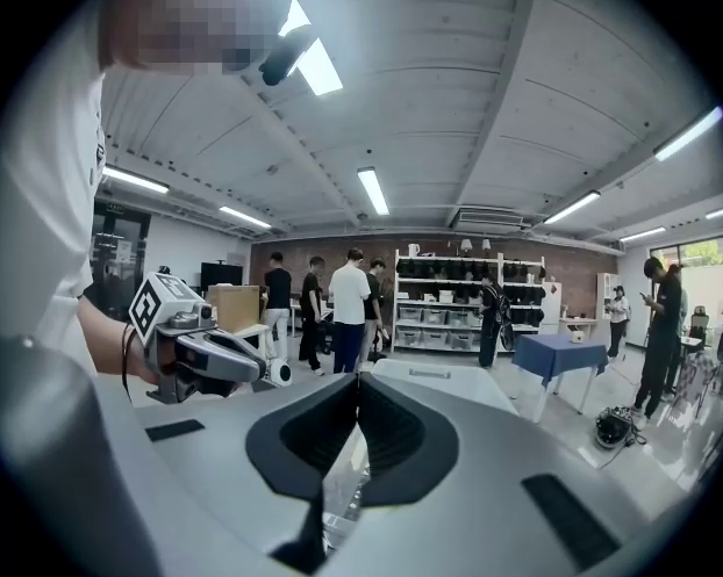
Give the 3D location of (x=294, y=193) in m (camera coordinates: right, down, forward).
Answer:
(-1.209, -1.716, 2.820)

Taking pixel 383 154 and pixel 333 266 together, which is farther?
pixel 333 266

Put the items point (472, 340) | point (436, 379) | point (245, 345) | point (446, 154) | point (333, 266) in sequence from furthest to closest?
point (333, 266), point (472, 340), point (446, 154), point (436, 379), point (245, 345)

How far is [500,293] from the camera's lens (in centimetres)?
231.0

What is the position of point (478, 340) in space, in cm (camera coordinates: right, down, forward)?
(220.1, 99.5, 287.0)

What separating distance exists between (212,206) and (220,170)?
1369 mm

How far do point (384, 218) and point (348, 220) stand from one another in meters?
0.89

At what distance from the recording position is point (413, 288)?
3469 millimetres

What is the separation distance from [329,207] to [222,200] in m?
2.10

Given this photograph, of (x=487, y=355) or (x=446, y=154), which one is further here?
(x=487, y=355)

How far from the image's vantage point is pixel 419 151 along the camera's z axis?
1.71 m

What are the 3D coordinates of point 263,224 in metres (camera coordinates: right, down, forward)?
(-2.136, -1.384, 3.400)

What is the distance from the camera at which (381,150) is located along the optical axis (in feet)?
5.77

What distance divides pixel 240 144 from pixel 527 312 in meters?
5.26

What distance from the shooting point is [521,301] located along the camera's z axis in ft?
8.66

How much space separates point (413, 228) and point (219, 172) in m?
3.77

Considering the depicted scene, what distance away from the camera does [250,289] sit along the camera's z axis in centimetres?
171.7

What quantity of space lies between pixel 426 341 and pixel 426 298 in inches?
31.99

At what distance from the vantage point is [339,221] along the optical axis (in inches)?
163.83

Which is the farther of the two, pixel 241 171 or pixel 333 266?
pixel 333 266

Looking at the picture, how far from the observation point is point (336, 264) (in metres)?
4.25

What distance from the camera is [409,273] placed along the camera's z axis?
10.569 feet

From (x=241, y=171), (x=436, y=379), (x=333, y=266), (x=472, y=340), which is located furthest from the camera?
(x=333, y=266)
